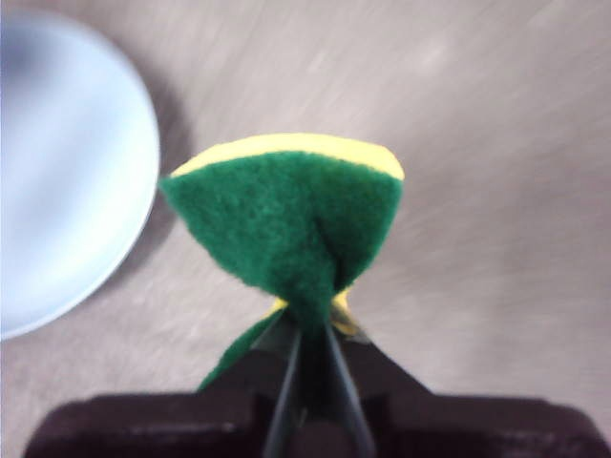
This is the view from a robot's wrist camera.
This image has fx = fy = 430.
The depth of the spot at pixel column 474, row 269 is 10.0 in.
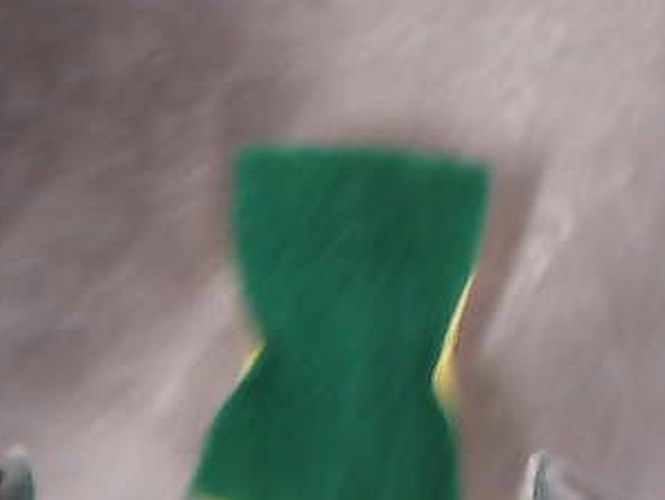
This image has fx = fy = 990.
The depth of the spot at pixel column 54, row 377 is 11.4 in.
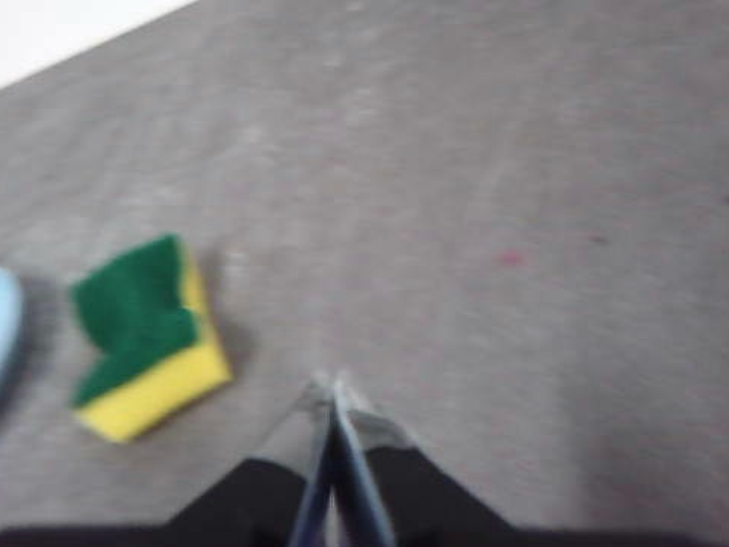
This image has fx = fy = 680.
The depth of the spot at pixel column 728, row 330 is 9.6 in.
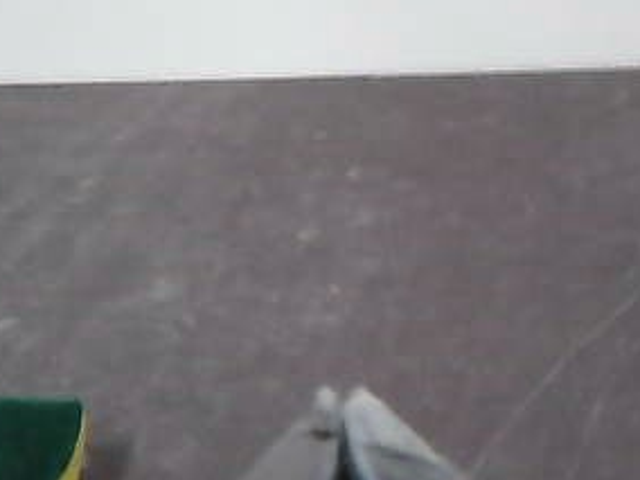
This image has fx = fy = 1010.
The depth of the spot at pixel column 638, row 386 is 16.1 in.
